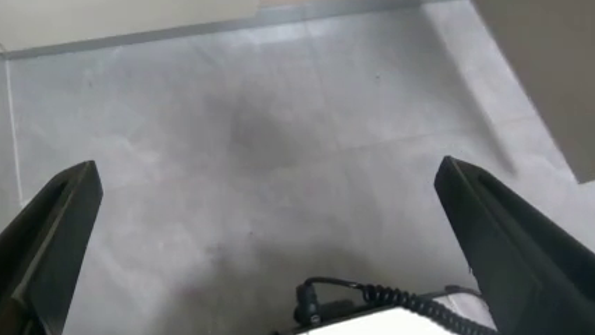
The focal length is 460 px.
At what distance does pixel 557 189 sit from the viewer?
3.043 ft

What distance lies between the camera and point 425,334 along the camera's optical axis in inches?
20.33

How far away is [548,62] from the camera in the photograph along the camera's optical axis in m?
0.779

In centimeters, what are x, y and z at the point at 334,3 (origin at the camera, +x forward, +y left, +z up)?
(80.3, -5.9, 27.9)

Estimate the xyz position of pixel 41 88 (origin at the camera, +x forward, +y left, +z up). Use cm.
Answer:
(73.3, 44.0, 13.7)

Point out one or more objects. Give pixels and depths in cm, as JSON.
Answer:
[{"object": "grey floor", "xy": [267, 189], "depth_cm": 79.0}]

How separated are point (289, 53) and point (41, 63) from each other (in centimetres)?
44.4

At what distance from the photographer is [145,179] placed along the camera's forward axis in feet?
2.436

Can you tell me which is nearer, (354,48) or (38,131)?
(38,131)

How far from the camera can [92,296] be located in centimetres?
67.4

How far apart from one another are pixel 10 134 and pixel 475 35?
0.896 meters

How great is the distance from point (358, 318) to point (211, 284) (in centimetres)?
30.1

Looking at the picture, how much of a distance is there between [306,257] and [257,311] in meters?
0.123

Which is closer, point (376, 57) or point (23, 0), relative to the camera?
point (23, 0)

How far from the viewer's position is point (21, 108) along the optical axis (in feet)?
2.342

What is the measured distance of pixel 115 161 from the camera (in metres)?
0.736

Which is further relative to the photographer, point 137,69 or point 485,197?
point 137,69

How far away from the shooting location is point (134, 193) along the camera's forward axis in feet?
2.401
